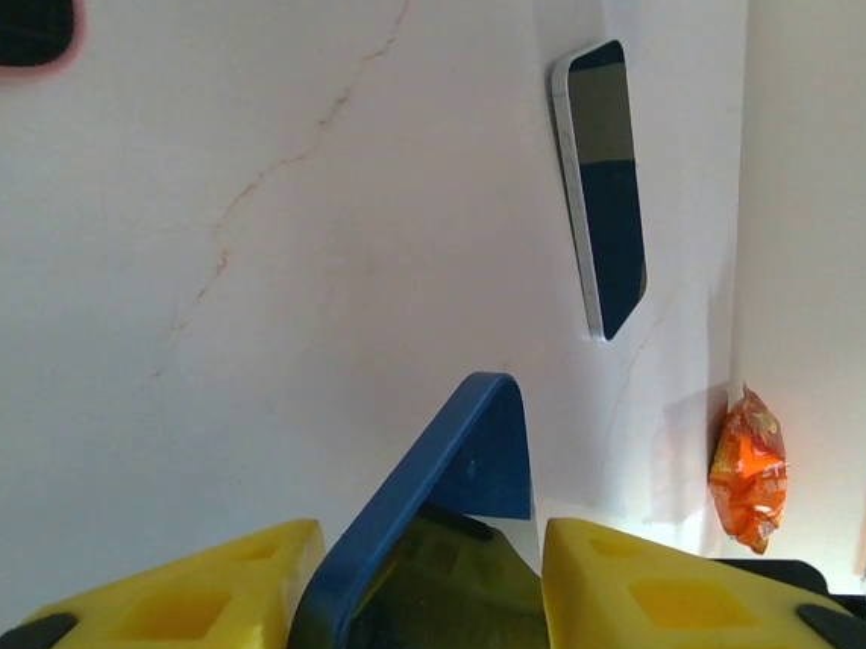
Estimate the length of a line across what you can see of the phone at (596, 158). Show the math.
Real size: about 14.6 cm
Edge pixels: (585, 48), (614, 333)
Size in the image = sqrt((614 - 585)^2 + (333 - 48)^2) = 286 px
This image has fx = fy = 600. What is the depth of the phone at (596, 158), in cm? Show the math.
Distance from the camera = focal length * real size / size in the image = 600 * 14.6 / 286 = 30.6 cm
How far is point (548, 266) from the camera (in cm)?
28.0
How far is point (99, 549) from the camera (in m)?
0.130
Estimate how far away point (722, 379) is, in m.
0.564
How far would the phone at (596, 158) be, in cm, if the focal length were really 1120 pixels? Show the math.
Distance from the camera = focal length * real size / size in the image = 1120 * 14.6 / 286 = 57.2 cm
